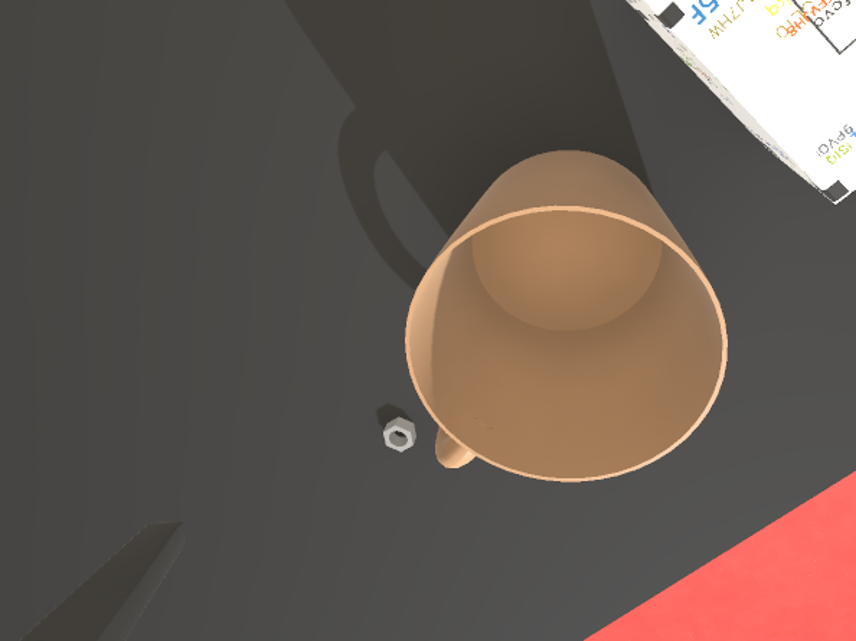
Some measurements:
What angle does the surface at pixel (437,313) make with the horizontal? 86 degrees
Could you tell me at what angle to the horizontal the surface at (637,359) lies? 86 degrees
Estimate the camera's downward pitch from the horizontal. 60 degrees
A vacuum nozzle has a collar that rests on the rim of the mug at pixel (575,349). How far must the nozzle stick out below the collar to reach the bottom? 80 millimetres
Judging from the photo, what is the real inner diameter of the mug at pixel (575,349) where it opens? 80 millimetres
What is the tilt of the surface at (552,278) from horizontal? 0 degrees
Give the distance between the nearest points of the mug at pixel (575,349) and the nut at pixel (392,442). 48 millimetres
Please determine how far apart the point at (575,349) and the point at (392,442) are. 100 millimetres
